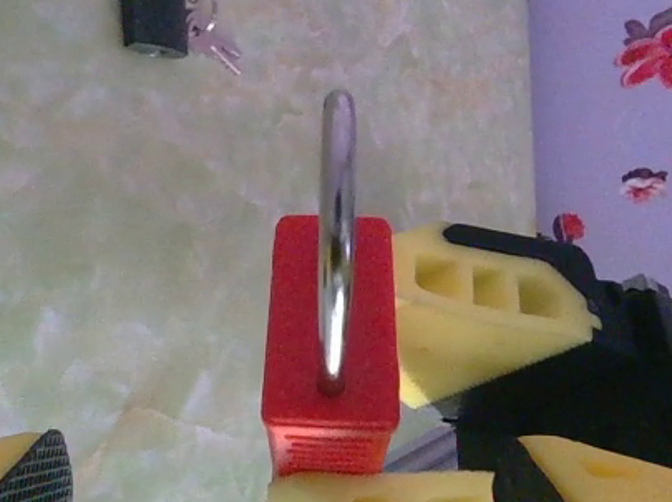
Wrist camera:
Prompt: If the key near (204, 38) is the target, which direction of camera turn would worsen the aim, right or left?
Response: right

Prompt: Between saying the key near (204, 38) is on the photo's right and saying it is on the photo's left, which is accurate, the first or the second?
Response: the second

